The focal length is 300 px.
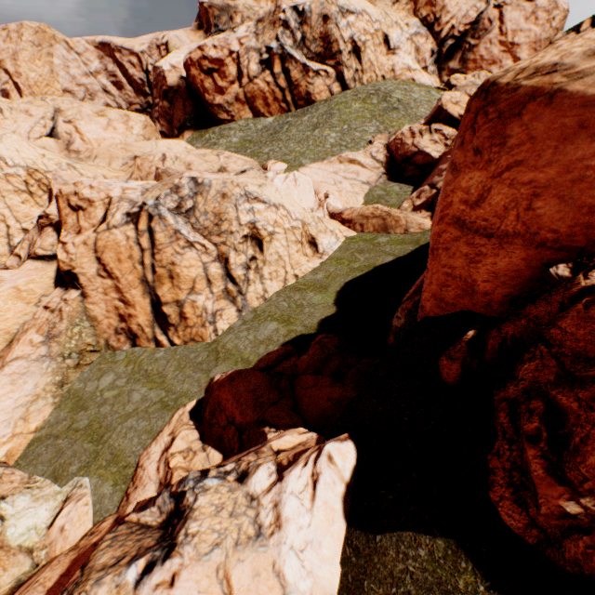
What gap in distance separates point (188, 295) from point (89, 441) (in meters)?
7.73

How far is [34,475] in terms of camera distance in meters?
12.0

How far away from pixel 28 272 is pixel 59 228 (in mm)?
3487

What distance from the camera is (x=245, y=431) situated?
9.83 metres

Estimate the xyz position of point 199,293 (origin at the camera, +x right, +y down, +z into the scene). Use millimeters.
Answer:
(-5301, -226, 16078)

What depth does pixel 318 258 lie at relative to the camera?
20234mm

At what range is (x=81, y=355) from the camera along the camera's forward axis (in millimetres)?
16672

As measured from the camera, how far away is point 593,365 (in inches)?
126

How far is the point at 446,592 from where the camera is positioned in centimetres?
366

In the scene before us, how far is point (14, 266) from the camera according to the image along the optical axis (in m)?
20.8

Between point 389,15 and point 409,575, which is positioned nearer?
point 409,575

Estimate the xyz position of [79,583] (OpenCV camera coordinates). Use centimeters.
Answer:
(-307, 403, 420)

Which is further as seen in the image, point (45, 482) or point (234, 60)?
point (234, 60)

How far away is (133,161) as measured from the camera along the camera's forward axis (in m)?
32.6

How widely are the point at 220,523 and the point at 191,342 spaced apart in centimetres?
1266

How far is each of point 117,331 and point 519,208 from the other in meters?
19.0

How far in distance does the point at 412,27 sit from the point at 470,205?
71159 millimetres

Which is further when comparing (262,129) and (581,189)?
(262,129)

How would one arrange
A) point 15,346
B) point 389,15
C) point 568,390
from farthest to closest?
point 389,15
point 15,346
point 568,390

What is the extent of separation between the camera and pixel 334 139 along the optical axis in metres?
36.0

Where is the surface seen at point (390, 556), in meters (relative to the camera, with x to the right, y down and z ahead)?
(1.31, 3.66, 4.20)

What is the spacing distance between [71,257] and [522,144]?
20432mm

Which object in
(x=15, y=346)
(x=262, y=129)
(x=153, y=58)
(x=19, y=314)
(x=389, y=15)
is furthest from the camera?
(x=153, y=58)
